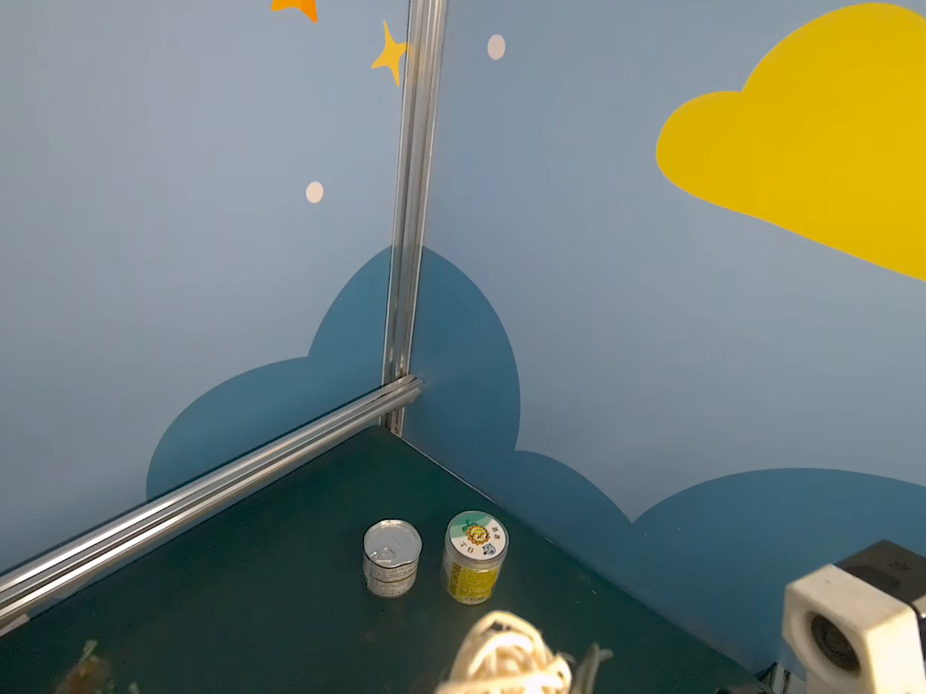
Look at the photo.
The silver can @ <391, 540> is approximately 7 cm in width.
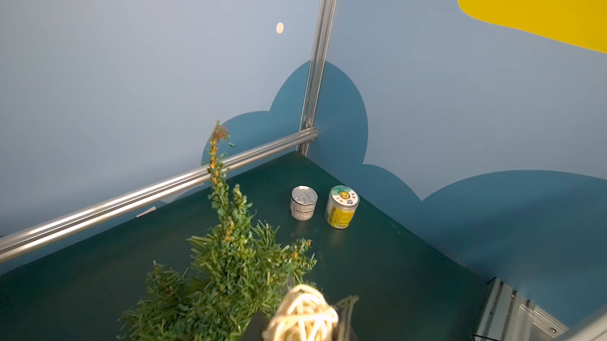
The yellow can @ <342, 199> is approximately 8 cm in width.
